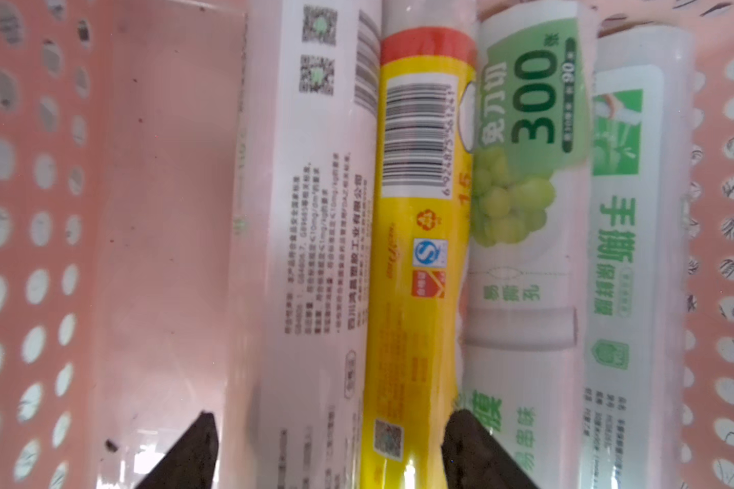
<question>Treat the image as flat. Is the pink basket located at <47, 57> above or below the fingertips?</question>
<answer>In the image, the pink basket located at <47, 57> is above the fingertips.</answer>
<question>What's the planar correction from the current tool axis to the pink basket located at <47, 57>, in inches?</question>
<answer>To line the gripper up with the pink basket located at <47, 57> in its own frame, it should move 3.1 inches left and 3.4 inches up.</answer>
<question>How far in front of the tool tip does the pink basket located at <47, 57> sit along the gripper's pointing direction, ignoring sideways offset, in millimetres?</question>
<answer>40 millimetres from the fingertips.</answer>
